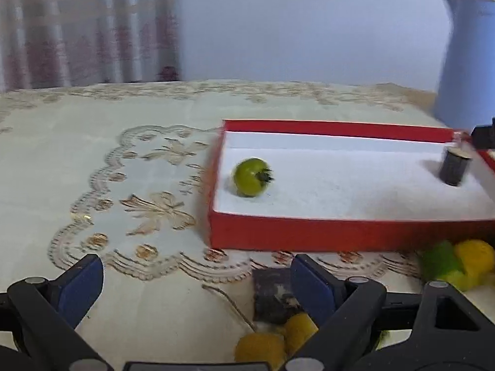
How wide does the hand have to open to take the small green fruit, in cm? Return JSON.
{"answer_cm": 3.5}
What's the as-the-crow-flies distance from the red box seen at (348,233) to the dark stubby cylinder seen at (454,167), in cm? Return JSON.
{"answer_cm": 19.0}
Which is more close to camera, the red box or the dark stubby cylinder? Return JSON.
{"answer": "red box"}
How far is the small green fruit from where the picture was taken, in cm? Return JSON.
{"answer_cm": 32.1}
